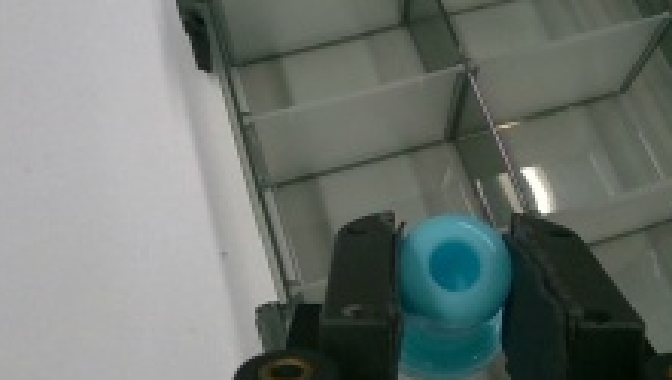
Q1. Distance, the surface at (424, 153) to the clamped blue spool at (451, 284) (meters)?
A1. That's roughly 0.131 meters.

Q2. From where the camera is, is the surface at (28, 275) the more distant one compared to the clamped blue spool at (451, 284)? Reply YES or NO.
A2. YES

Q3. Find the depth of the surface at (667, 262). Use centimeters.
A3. Approximately 19.7 centimeters.

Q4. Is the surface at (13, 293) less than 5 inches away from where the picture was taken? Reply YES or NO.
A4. NO

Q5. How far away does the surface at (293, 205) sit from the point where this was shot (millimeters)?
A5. Depth: 210 millimeters.

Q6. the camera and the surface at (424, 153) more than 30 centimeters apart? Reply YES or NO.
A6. NO

